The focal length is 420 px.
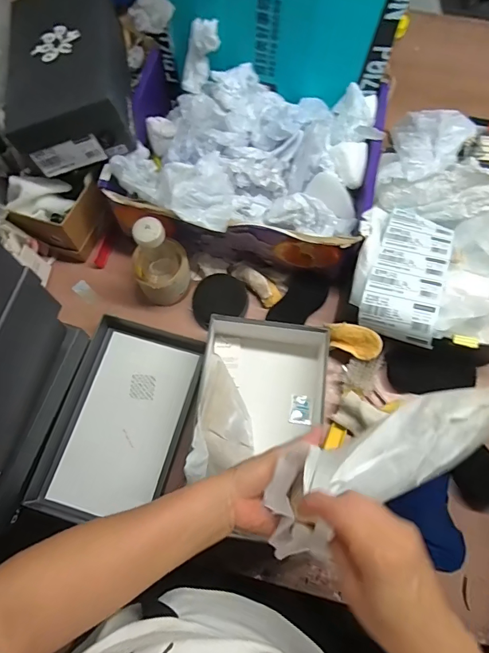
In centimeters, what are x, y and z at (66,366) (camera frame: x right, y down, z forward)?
(-26.3, 5.9, 60.0)

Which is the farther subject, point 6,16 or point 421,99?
point 421,99

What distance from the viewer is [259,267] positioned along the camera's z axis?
0.710 metres

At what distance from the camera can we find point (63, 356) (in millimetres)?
587

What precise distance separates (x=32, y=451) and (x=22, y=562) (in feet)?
0.916

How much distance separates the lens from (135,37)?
2.628 feet

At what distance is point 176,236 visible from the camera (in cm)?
67.0

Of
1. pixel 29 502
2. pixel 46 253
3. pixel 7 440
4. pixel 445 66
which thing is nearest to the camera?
pixel 7 440

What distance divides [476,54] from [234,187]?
2.118ft

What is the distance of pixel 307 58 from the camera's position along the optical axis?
65.7 centimetres

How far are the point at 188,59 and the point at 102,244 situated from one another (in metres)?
0.334

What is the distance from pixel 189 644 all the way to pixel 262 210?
0.536 metres

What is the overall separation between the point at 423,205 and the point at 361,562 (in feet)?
1.949

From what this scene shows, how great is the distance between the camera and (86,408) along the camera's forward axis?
64.6 centimetres

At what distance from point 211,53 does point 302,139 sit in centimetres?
21.9

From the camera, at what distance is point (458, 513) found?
0.619 meters

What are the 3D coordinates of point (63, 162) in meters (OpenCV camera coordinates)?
(-0.271, -0.246, 0.615)

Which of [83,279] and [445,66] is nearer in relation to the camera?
[83,279]

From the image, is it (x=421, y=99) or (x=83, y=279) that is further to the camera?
(x=421, y=99)

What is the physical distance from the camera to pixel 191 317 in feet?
2.334

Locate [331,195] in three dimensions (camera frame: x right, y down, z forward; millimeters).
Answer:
(132, -201, 652)

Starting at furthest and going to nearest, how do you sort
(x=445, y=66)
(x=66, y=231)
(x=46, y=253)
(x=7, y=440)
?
(x=445, y=66) > (x=46, y=253) > (x=66, y=231) > (x=7, y=440)

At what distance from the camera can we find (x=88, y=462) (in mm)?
613
